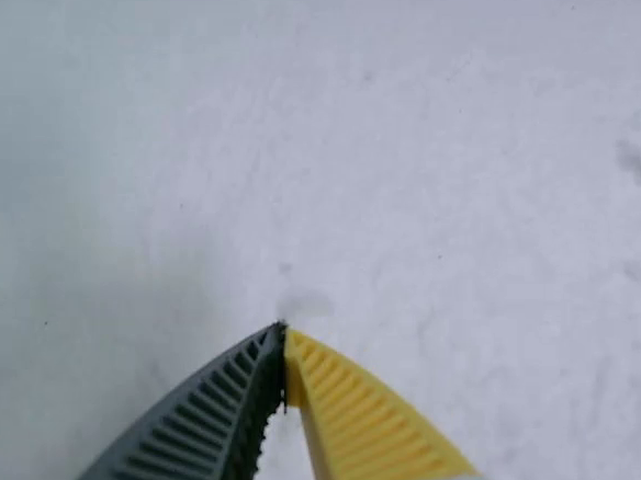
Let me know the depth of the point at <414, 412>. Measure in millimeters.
~99 mm
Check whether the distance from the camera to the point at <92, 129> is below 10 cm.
no
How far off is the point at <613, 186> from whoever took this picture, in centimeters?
~20.4 cm
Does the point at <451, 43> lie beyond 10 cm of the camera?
yes
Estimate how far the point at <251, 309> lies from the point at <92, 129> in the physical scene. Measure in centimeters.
~9.8 cm
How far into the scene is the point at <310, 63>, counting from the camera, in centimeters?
~21.6 cm
